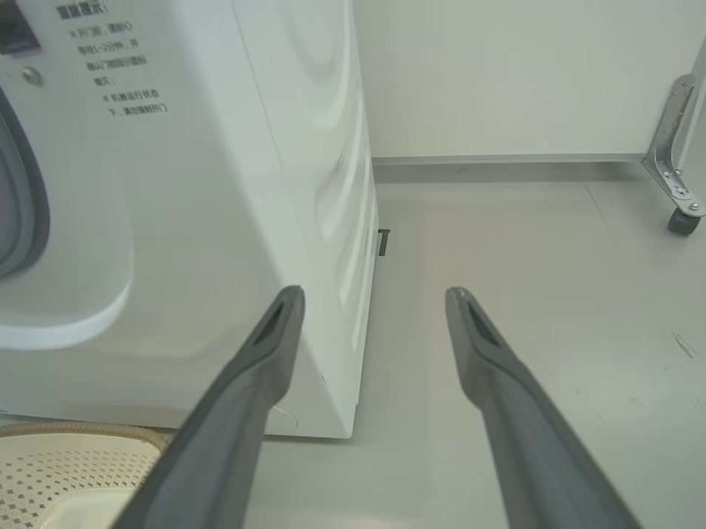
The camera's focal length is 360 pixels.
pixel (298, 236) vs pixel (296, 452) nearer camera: Pixel (298, 236)
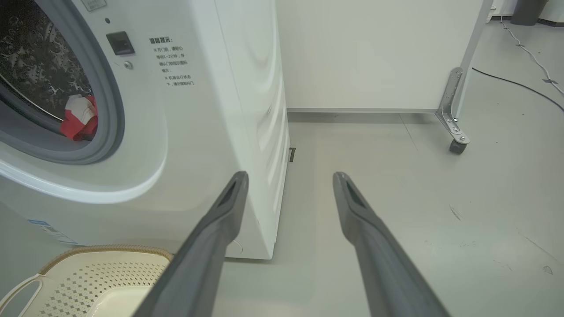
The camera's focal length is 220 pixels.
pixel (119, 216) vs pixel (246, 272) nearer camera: Pixel (119, 216)
